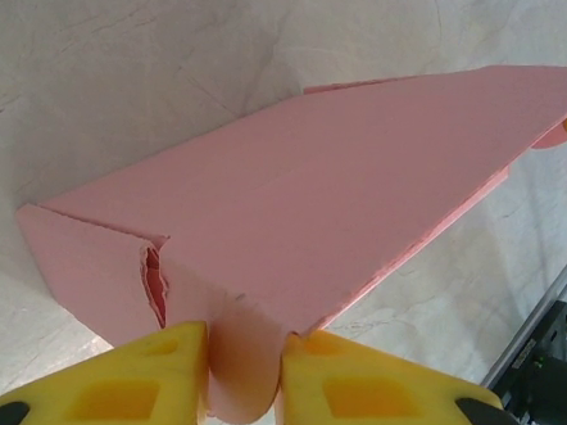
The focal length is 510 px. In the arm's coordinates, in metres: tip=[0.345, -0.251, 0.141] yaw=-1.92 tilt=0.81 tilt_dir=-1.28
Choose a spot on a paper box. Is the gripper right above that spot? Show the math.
Paper box: pixel (345, 195)
Spot straight below the gripper: (237, 348)
Gap right in the picture ≈ 0.035 m
Gap up in the picture ≈ 0.027 m
Picture right, in the arm's axes = (cos(yaw), sin(yaw)) = (cos(-1.92), sin(-1.92)) = (-0.342, -0.940)
Picture up, in the arm's axes = (-sin(yaw), cos(yaw)) = (0.940, -0.342)
Move = gap right · picture right + gap up · picture up = 0.035 · (-0.342, -0.940) + 0.027 · (0.940, -0.342) = (0.013, -0.042) m
Target = tip + move = (0.345, -0.251) + (0.013, -0.042) = (0.358, -0.293) m
Distance to move = √(0.013² + (-0.042)²) = 0.044 m
Lined up (within 0.02 m)? 0.044 ≥ 0.02, so no
